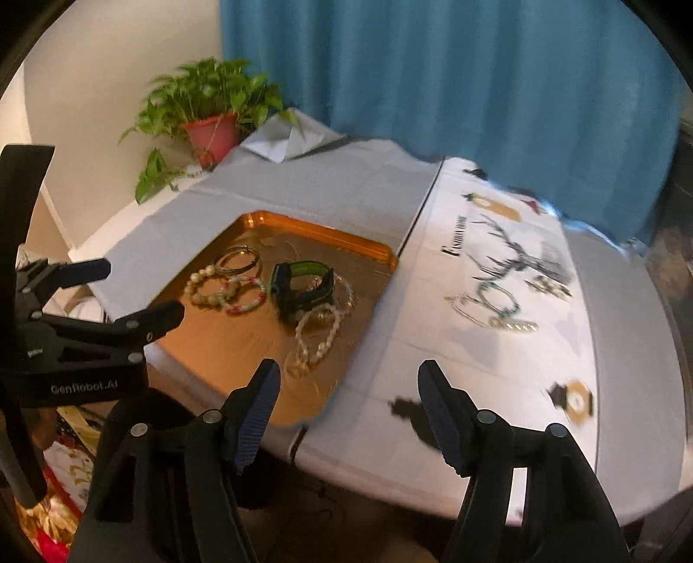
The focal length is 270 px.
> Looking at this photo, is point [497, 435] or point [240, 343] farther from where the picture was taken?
Point [240, 343], I'd say.
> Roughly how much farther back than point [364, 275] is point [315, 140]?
24 cm more distance.
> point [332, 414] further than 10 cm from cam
Yes
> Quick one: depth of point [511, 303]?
Estimated at 29 cm.
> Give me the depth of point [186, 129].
Point [186, 129] sits about 46 cm away.
